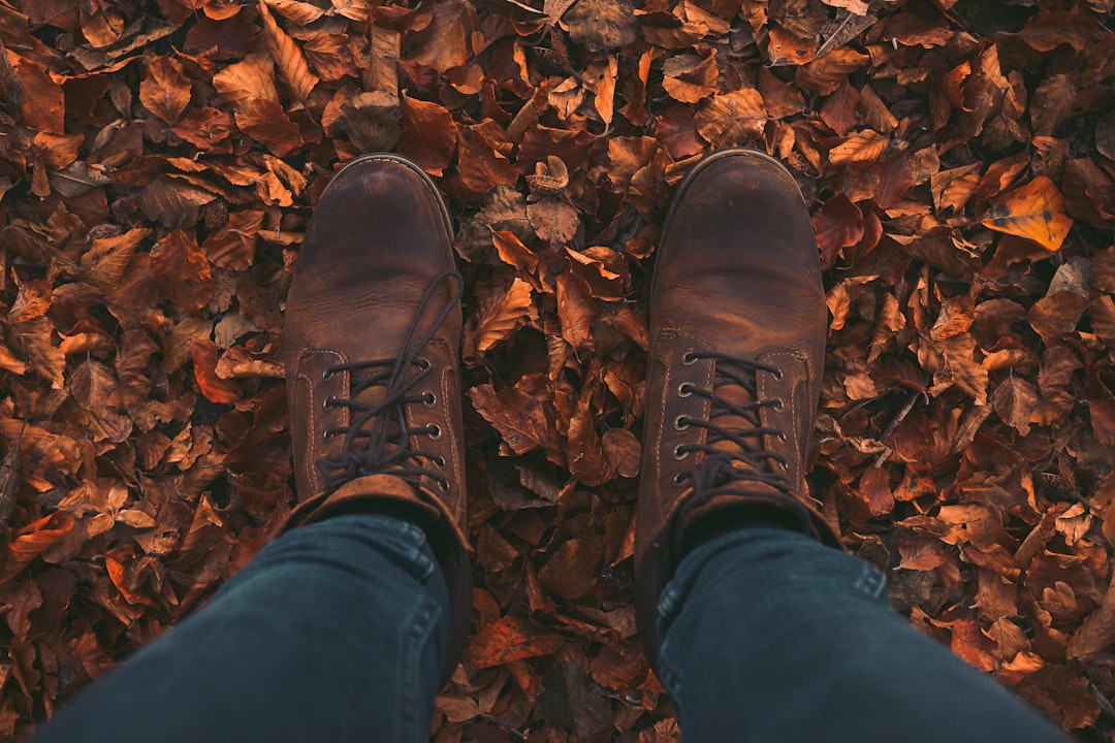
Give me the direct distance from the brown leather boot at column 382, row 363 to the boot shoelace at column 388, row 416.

Roughly 3.4 centimeters.

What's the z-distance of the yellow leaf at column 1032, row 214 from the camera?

The yellow leaf at column 1032, row 214 sits about 50.5 centimeters away.

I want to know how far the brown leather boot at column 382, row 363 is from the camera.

Close to 50.5 centimeters.

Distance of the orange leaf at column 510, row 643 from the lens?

I'd say 51.6 centimeters.

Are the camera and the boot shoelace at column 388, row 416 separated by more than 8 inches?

Yes

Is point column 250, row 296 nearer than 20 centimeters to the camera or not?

No

